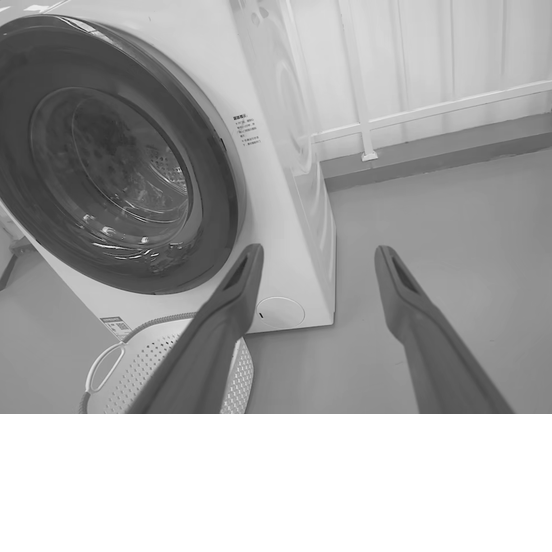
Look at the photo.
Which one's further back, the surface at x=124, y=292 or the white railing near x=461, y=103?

white railing near x=461, y=103

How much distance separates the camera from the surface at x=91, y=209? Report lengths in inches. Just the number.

23.4

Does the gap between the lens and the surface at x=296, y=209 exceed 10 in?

yes

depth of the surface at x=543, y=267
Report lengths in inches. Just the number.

21.3

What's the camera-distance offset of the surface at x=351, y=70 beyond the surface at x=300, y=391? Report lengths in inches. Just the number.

18.9

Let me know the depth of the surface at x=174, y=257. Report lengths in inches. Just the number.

20.9

